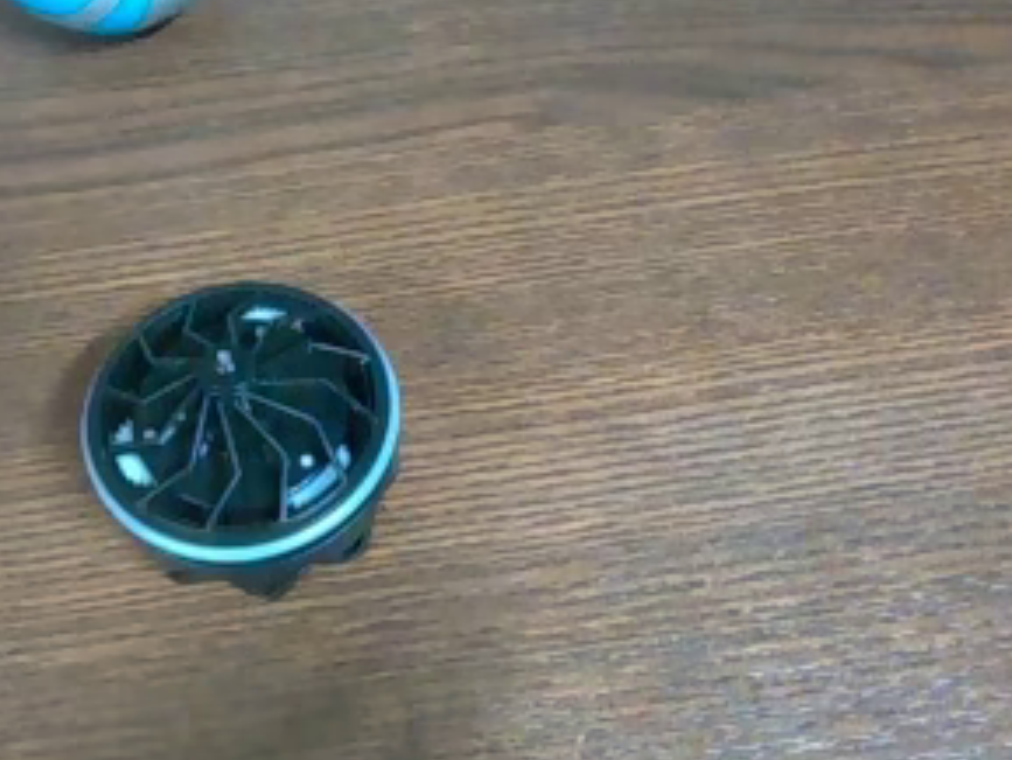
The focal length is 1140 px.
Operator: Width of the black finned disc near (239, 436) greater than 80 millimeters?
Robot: No
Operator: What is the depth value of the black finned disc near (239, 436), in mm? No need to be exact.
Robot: 185
